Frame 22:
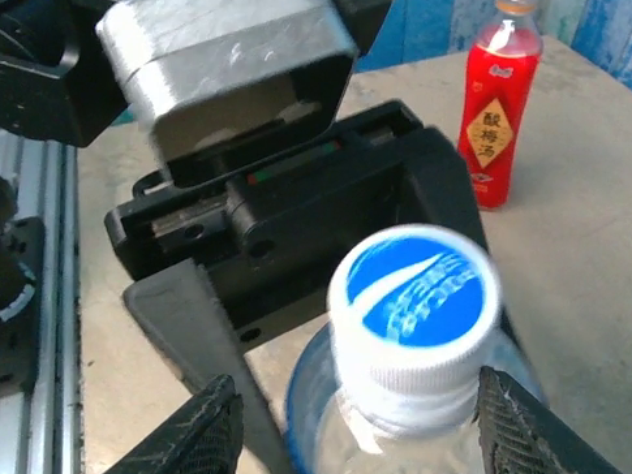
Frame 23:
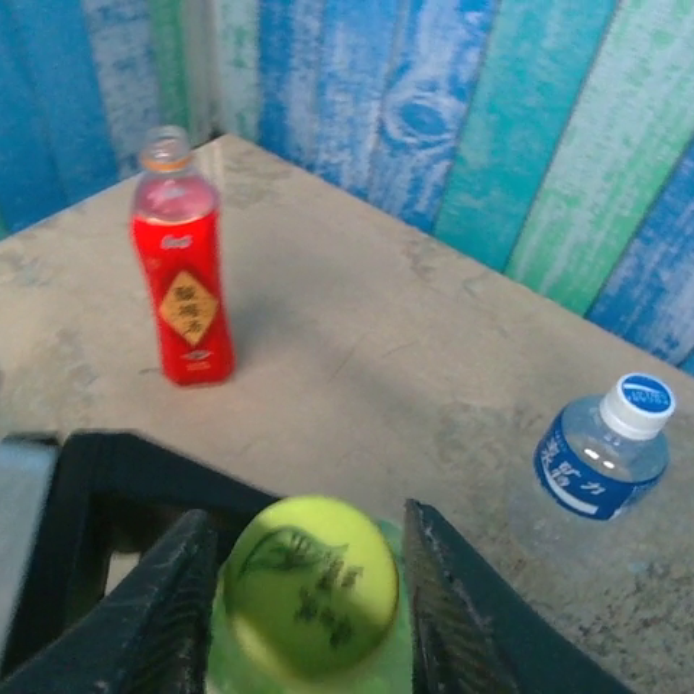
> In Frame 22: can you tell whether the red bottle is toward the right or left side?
right
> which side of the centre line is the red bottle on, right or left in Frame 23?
left
